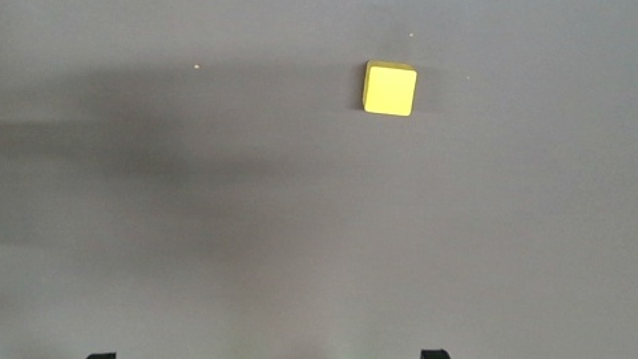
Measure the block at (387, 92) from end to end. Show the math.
Real size ~ 5.6 cm
Edges: (385, 115), (392, 62)
Apparent size = sqrt((392 - 385)**2 + (115 - 62)**2) = 53 px
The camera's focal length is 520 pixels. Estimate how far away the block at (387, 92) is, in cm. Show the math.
Depth = focal length * real size / apparent size = 520 * 5.6 / 53 = 54.9 cm
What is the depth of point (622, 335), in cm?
69.8
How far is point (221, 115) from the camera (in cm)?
62.1
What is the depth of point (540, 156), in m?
0.617
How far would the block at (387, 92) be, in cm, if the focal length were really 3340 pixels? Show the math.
Depth = focal length * real size / apparent size = 3340 * 5.6 / 53 = 352.9 cm
